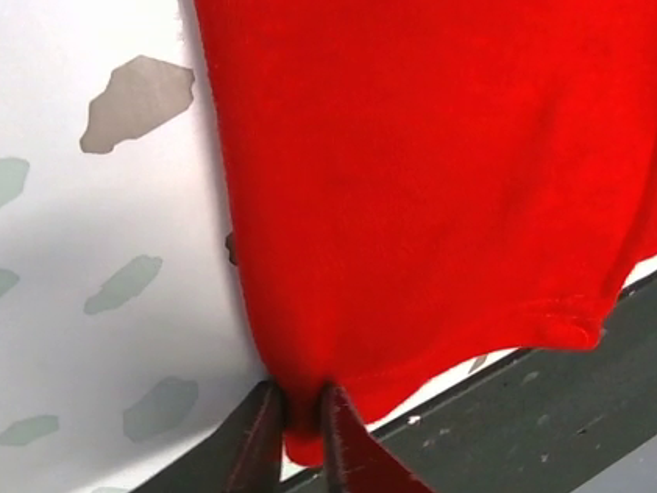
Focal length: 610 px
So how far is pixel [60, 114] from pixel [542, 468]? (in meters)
0.218 meters
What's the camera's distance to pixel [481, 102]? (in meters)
0.131 meters
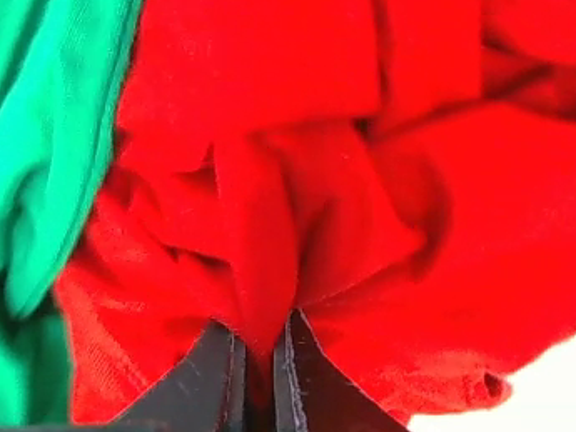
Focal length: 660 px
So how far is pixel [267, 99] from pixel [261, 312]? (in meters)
0.045 meters
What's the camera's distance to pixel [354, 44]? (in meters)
0.145 meters
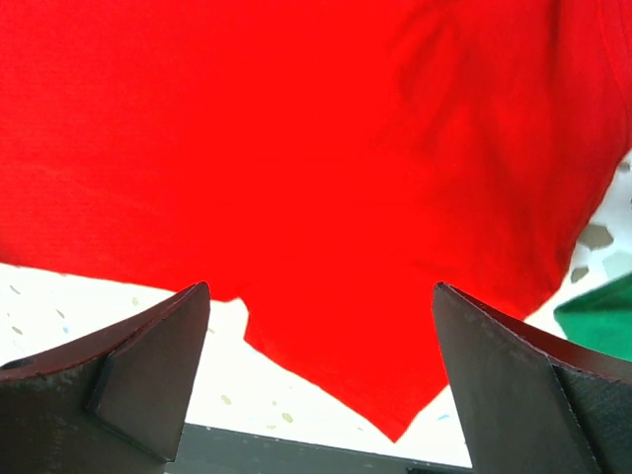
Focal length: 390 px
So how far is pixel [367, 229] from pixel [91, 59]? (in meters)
0.218 meters
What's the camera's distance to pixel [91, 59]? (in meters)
0.258 meters
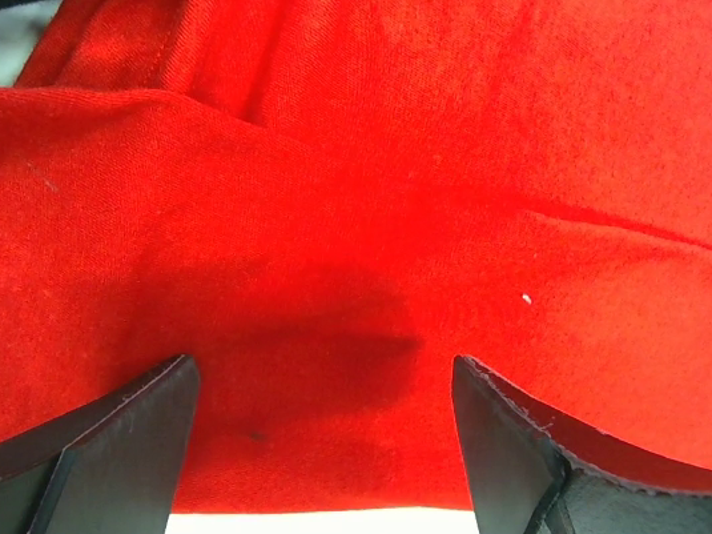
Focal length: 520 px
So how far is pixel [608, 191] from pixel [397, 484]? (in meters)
0.124 meters
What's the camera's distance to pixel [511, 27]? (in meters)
0.152 meters
